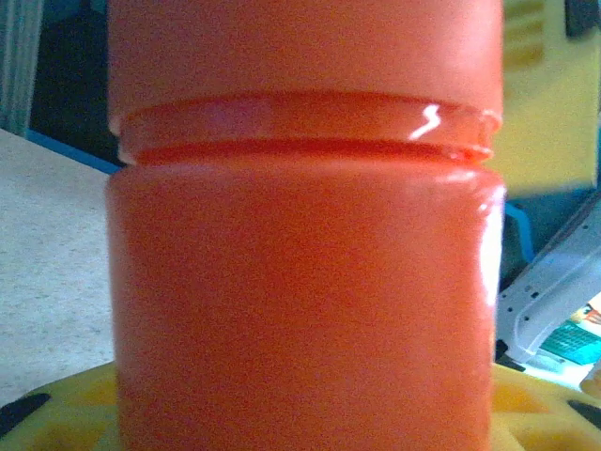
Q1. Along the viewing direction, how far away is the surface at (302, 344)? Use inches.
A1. Approximately 1.8 in

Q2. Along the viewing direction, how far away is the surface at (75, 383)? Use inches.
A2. Approximately 2.6 in

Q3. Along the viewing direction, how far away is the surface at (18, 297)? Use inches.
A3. Approximately 14.6 in

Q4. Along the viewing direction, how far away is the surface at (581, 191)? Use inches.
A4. Approximately 26.2 in

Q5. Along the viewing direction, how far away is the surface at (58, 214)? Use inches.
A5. Approximately 19.6 in

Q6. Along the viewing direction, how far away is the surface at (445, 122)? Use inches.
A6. Approximately 1.9 in

